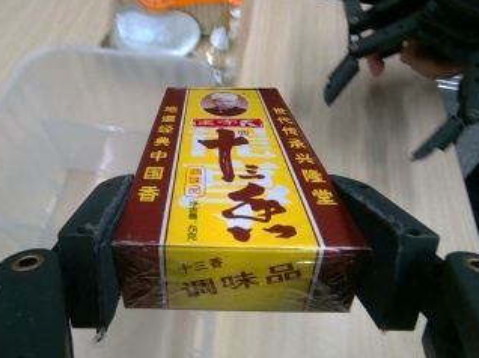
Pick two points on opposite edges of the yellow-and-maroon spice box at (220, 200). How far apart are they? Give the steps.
True size ≈ 5.6 cm
Edges: (128, 200), (339, 200)
Size in the image = 339 - 128 = 211 px
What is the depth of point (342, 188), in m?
0.088
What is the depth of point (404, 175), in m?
0.287
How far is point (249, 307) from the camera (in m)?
0.081
